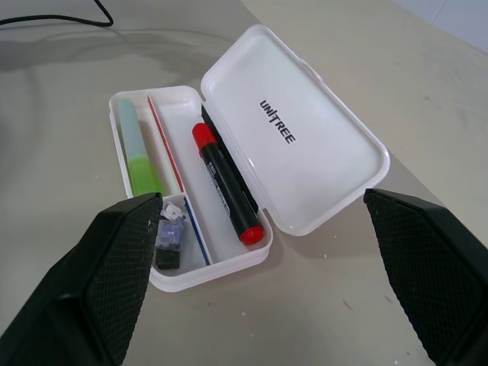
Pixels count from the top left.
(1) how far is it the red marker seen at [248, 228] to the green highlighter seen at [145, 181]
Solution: I'd say 3 inches.
